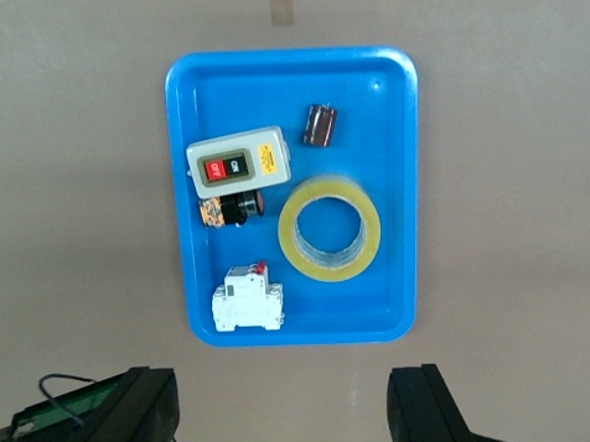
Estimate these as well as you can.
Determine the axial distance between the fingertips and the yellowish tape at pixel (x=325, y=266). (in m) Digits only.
0.36
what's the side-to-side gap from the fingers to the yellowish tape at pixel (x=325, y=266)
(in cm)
right: 2
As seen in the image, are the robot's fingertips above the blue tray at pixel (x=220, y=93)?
no
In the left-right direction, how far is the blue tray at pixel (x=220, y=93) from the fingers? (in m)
left: 0.09
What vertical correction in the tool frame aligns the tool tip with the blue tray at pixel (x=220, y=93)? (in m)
up: 0.16
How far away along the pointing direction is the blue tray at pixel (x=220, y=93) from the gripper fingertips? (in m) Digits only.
0.38
